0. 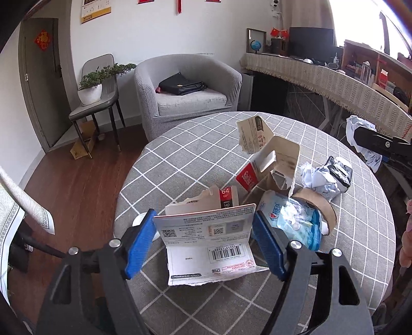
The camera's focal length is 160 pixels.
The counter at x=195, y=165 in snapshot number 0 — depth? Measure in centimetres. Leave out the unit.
22.4
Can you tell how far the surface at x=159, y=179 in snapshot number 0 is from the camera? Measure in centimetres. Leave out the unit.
20.3
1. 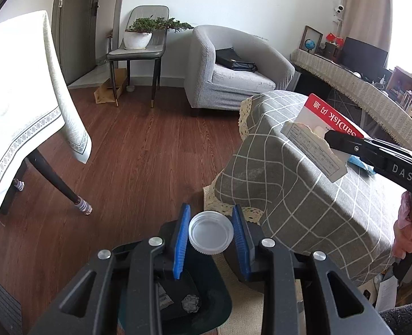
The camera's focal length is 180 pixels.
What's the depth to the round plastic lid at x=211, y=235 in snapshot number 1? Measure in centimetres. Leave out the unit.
12.5
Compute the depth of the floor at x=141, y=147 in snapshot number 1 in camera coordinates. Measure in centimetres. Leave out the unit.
92.1
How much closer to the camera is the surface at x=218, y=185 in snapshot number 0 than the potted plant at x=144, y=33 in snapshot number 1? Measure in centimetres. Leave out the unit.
70.7
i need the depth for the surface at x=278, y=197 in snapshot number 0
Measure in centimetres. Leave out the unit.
15.1
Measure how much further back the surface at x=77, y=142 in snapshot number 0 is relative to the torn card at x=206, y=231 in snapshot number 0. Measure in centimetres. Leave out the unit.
105.1
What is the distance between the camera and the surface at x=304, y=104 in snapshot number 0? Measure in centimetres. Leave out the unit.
124.0
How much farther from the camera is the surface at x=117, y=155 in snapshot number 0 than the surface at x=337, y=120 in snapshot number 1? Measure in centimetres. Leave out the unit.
98.4
